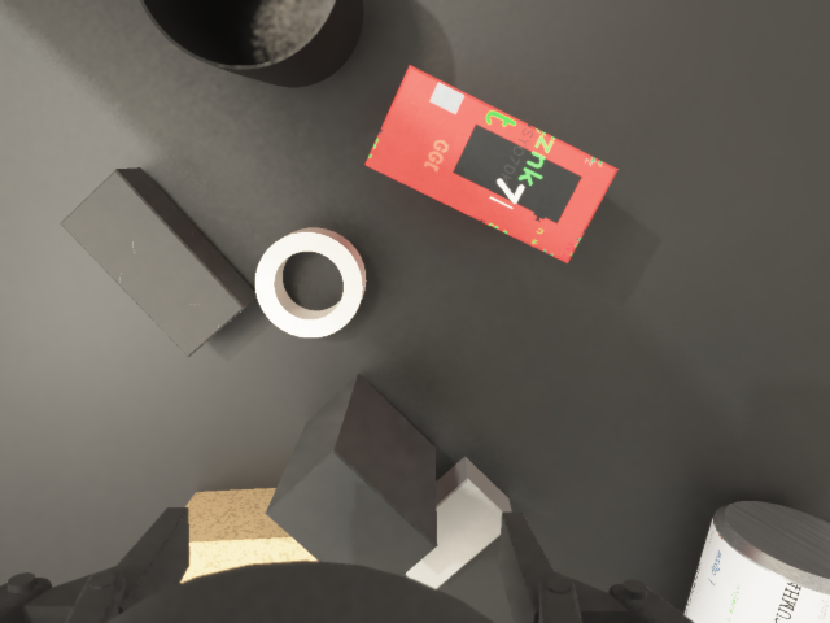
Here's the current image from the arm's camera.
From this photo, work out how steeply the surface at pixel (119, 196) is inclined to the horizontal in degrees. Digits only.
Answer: 0
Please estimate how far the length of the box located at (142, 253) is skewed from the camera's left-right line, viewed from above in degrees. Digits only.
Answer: 49
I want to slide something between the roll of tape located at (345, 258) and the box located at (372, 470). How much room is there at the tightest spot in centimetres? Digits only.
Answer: 2.7
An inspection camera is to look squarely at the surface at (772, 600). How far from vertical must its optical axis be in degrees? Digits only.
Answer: 40
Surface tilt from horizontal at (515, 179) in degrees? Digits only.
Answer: 0
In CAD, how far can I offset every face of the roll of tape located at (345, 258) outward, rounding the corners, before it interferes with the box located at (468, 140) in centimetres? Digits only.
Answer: 4.1
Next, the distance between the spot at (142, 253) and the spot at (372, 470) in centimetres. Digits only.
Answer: 14.0
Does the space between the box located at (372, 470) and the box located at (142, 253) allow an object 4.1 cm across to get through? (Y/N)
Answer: Y
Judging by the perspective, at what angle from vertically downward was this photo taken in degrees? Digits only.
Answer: 13
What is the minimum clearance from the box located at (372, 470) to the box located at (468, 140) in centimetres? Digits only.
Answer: 9.9
